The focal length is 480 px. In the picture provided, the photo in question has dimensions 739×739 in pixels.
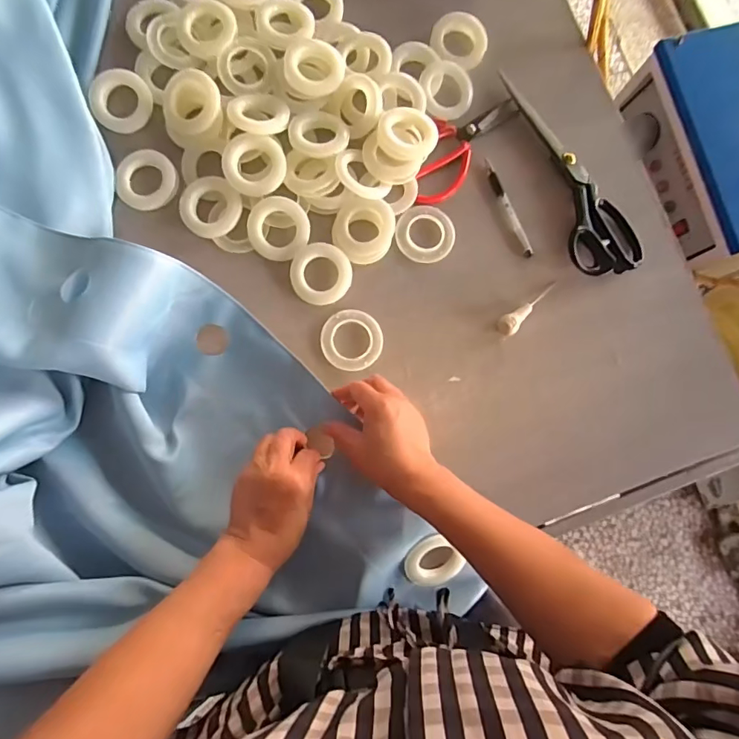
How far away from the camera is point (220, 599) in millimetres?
394

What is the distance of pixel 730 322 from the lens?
1.331 meters

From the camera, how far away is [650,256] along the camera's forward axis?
0.578 meters

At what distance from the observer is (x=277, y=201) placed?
54.9 cm

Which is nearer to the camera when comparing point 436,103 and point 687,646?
point 687,646

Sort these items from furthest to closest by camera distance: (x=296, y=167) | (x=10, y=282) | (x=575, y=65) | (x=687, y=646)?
(x=575, y=65) → (x=296, y=167) → (x=10, y=282) → (x=687, y=646)

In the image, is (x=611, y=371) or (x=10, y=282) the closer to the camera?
(x=10, y=282)

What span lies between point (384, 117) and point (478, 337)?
0.915 ft

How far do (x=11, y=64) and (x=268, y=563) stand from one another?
0.584 metres

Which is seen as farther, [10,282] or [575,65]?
[575,65]

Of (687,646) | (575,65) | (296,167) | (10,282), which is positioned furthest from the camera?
(575,65)

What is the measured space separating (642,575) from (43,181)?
162.5cm

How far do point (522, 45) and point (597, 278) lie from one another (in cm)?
33.3

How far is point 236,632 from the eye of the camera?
0.431 metres

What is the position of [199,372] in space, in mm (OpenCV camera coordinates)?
(-190, 4, 536)

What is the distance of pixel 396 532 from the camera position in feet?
1.599

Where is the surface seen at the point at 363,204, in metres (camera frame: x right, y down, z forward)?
(-0.007, -0.188, 0.548)

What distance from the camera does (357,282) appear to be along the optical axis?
55.6 centimetres

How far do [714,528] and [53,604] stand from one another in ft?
5.328

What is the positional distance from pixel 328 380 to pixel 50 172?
1.196ft

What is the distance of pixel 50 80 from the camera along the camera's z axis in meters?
0.522

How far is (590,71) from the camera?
617mm

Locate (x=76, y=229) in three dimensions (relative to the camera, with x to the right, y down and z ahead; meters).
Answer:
(-0.308, -0.148, 0.504)
